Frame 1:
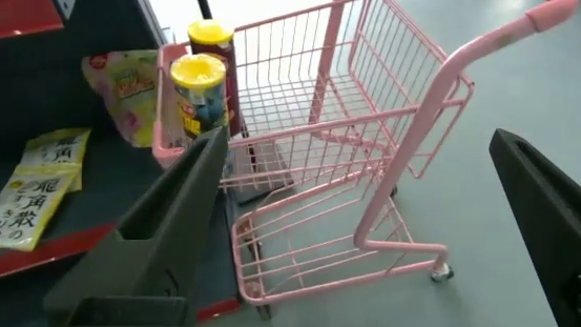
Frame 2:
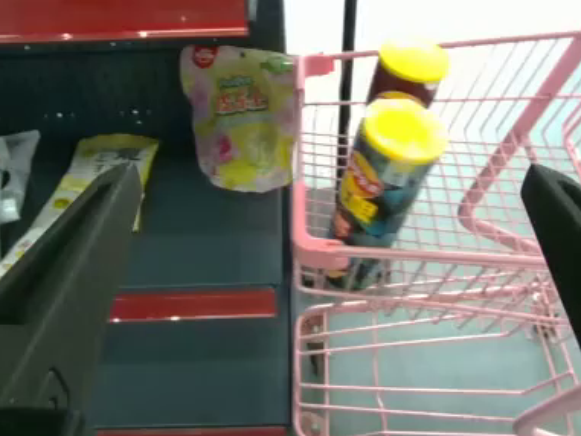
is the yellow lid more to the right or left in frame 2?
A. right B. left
A
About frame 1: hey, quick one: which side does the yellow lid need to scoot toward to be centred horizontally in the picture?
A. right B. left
A
